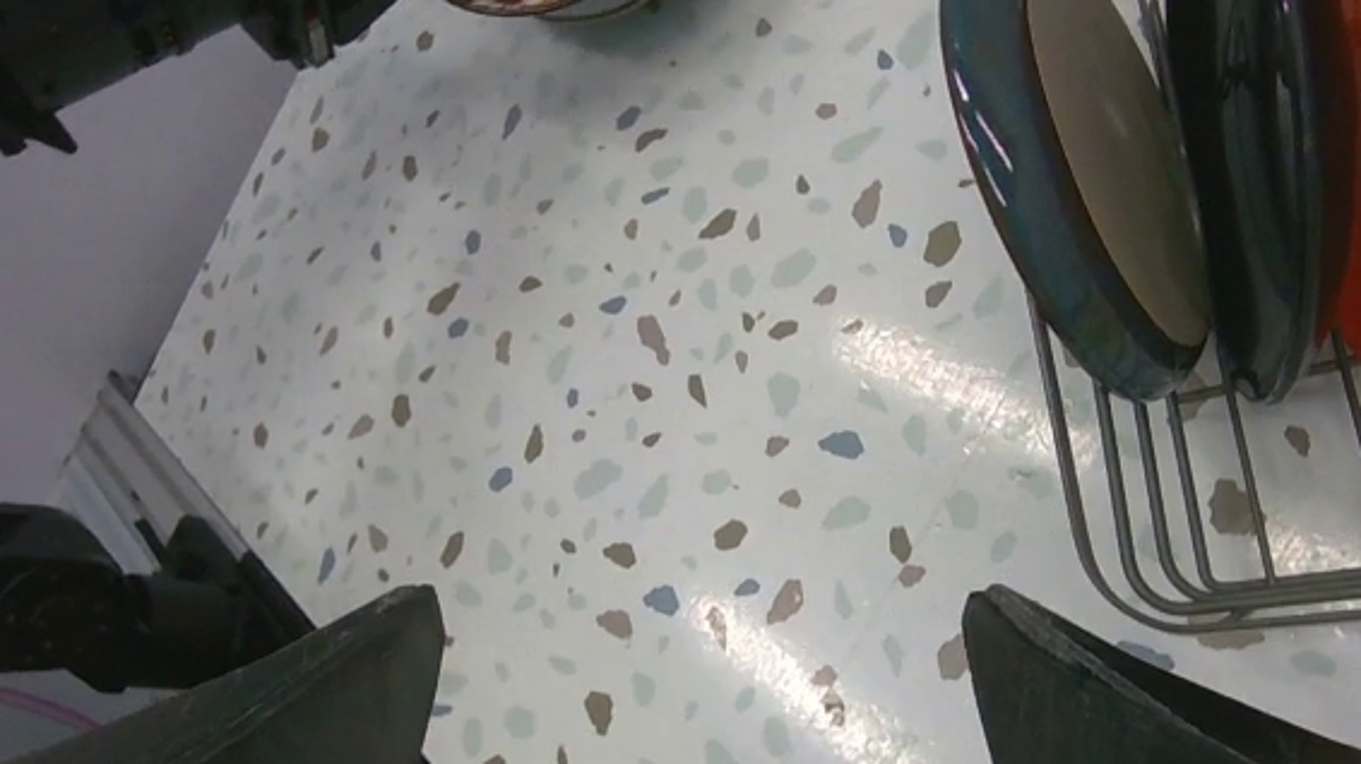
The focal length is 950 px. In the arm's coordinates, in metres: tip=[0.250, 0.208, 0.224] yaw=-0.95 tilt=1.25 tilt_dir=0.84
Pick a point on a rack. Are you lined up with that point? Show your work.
Rack: pixel (1330, 558)
Going straight down, the gripper lands at: (1041, 704)
Gap right in the image ≈ 0.090 m
Gap up in the image ≈ 0.039 m
Image right, in the arm's axes = (cos(yaw), sin(yaw)) = (cos(-0.95), sin(-0.95)) = (0.582, -0.813)
Image up, in the arm's axes = (-sin(yaw), cos(yaw)) = (0.813, 0.582)
Move = gap right × image right + gap up × image up = 0.090 × (0.582, -0.813) + 0.039 × (0.813, 0.582) = (0.084, -0.050) m
Target = tip + move = (0.250, 0.208) + (0.084, -0.050) = (0.334, 0.158) m
Distance to move = √(0.084² + (-0.050)²) = 0.098 m
Lined up (within 0.02 m)? 0.098 ≥ 0.02, so no
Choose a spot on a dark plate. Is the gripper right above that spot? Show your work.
Dark plate: pixel (1068, 138)
Going straight down, the gripper lands at: (1041, 704)
Gap right in the image ≈ 0.052 m
Gap up in the image ≈ 0.118 m
Image right, in the arm's axes = (cos(yaw), sin(yaw)) = (cos(-0.95), sin(-0.95)) = (0.582, -0.813)
Image up, in the arm's axes = (-sin(yaw), cos(yaw)) = (0.813, 0.582)
Move = gap right × image right + gap up × image up = 0.052 × (0.582, -0.813) + 0.118 × (0.813, 0.582) = (0.126, 0.026) m
Target = tip + move = (0.250, 0.208) + (0.126, 0.026) = (0.376, 0.234) m
Distance to move = √(0.126² + 0.026²) = 0.129 m
Lined up (within 0.02 m)? 0.129 ≥ 0.02, so no
